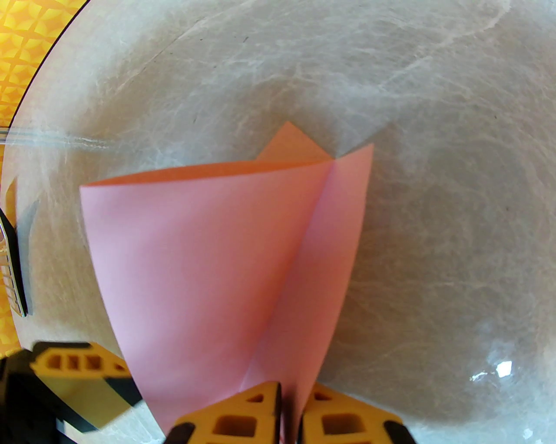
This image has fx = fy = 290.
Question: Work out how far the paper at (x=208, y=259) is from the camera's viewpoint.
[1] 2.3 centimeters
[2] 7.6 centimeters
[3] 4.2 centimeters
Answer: 2

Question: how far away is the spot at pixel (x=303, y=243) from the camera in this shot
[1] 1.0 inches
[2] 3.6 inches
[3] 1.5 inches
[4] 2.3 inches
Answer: 2

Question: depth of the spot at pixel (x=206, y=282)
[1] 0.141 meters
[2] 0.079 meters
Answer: 2

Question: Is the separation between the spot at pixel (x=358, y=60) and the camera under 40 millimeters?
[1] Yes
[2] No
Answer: 2

